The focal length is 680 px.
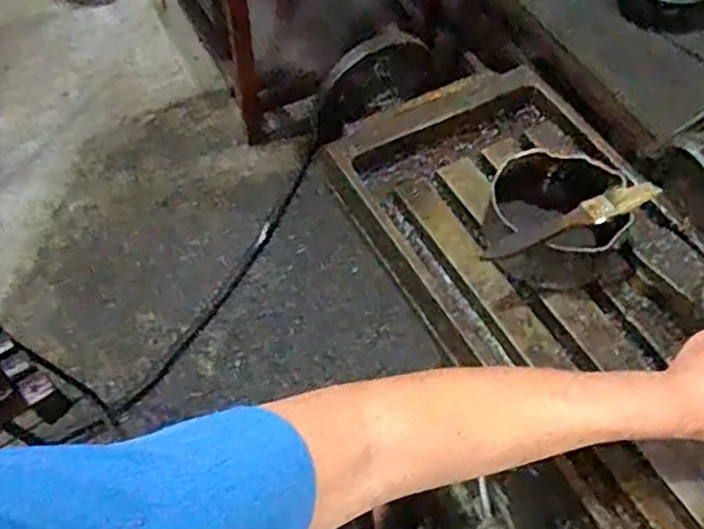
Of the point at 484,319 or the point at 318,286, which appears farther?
the point at 318,286

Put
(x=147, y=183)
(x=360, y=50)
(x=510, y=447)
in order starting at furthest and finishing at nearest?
1. (x=147, y=183)
2. (x=360, y=50)
3. (x=510, y=447)

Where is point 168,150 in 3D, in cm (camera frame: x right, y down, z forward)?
(-50.1, -31.2, 184.7)

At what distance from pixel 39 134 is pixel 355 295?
922 mm

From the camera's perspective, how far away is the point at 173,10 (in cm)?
190.3

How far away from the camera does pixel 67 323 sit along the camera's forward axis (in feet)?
4.896

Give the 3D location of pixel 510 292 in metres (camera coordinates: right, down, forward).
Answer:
(0.129, 0.023, 0.553)

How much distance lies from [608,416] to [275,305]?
122.3cm

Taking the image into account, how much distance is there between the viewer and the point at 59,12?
1.967m

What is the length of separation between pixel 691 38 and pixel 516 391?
1.356 meters

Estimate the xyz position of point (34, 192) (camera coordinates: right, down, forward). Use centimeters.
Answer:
(-77.1, -17.4, 164.5)

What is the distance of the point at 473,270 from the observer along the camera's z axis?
22.02 inches

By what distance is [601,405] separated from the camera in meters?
0.396

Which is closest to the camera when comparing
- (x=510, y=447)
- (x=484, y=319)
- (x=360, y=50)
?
(x=510, y=447)

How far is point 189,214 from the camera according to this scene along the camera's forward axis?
5.627 feet

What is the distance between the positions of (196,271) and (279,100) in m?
0.513

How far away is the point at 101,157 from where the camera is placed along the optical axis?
1.774 meters

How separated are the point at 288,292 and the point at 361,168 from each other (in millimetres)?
956

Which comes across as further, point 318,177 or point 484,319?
point 318,177

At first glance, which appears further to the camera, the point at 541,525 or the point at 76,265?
the point at 76,265

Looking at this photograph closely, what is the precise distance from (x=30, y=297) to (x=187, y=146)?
23.32 inches

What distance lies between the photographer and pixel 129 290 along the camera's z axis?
1.571 metres

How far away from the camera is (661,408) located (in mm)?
404
